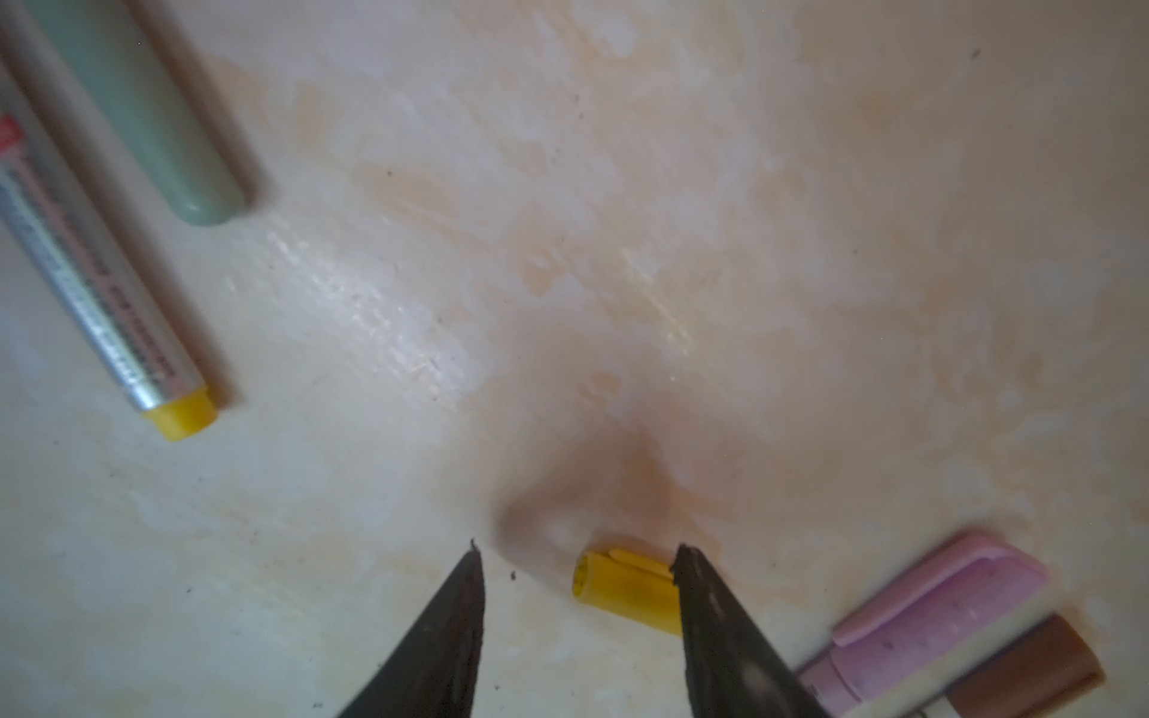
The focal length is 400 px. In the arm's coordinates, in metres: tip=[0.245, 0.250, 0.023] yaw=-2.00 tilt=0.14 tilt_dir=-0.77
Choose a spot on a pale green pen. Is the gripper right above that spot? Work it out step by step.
Pale green pen: at (173, 168)
Where the gripper would land: (574, 533)
Offset right in the picture ≈ -0.065 m
Offset up in the picture ≈ 0.082 m
Picture right, in the arm's axes = (cos(yaw), sin(yaw)) = (cos(-2.00), sin(-2.00)) = (-0.416, -0.909)
Picture up, in the arm's axes = (-sin(yaw), cos(yaw)) = (0.909, -0.416)
Move = offset right * picture right + offset up * picture up = -0.065 * (-0.416, -0.909) + 0.082 * (0.909, -0.416) = (0.102, 0.025) m
Goal = tip + move = (0.245, 0.250) + (0.102, 0.025) = (0.347, 0.275) m
Distance to move = sqrt(0.102^2 + 0.025^2) = 0.105 m
Lined up (within 0.02 m)? 0.105 >= 0.02, so no
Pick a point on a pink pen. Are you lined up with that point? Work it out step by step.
Pink pen: at (975, 577)
Where the gripper would land: (574, 533)
Offset right in the picture ≈ 0.106 m
Offset up in the picture ≈ -0.012 m
Picture right, in the arm's axes = (cos(yaw), sin(yaw)) = (cos(-2.00), sin(-2.00)) = (-0.416, -0.909)
Picture up, in the arm's axes = (-sin(yaw), cos(yaw)) = (0.909, -0.416)
Move = offset right * picture right + offset up * picture up = 0.106 * (-0.416, -0.909) + (-0.012) * (0.909, -0.416) = (-0.055, -0.091) m
Goal = tip + move = (0.245, 0.250) + (-0.055, -0.091) = (0.190, 0.159) m
Distance to move = sqrt((-0.055)^2 + (-0.091)^2) = 0.106 m
Lined up (within 0.02 m)? 0.106 >= 0.02, so no
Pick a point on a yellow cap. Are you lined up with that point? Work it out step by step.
Yellow cap: at (181, 417)
Where the gripper would land: (574, 533)
Offset right in the picture ≈ -0.079 m
Offset up in the picture ≈ 0.040 m
Picture right, in the arm's axes = (cos(yaw), sin(yaw)) = (cos(-2.00), sin(-2.00)) = (-0.416, -0.909)
Picture up, in the arm's axes = (-sin(yaw), cos(yaw)) = (0.909, -0.416)
Move = offset right * picture right + offset up * picture up = -0.079 * (-0.416, -0.909) + 0.040 * (0.909, -0.416) = (0.069, 0.055) m
Goal = tip + move = (0.245, 0.250) + (0.069, 0.055) = (0.314, 0.305) m
Distance to move = sqrt(0.069^2 + 0.055^2) = 0.088 m
Lined up (within 0.02 m)? 0.088 >= 0.02, so no
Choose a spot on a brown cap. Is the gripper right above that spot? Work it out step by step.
Brown cap: at (1047, 669)
Where the gripper would land: (574, 533)
Offset right in the picture ≈ 0.141 m
Offset up in the picture ≈ -0.048 m
Picture right, in the arm's axes = (cos(yaw), sin(yaw)) = (cos(-2.00), sin(-2.00)) = (-0.416, -0.909)
Picture up, in the arm's axes = (-sin(yaw), cos(yaw)) = (0.909, -0.416)
Move = offset right * picture right + offset up * picture up = 0.141 * (-0.416, -0.909) + (-0.048) * (0.909, -0.416) = (-0.102, -0.108) m
Goal = tip + move = (0.245, 0.250) + (-0.102, -0.108) = (0.143, 0.142) m
Distance to move = sqrt((-0.102)^2 + (-0.108)^2) = 0.149 m
Lined up (within 0.02 m)? 0.149 >= 0.02, so no
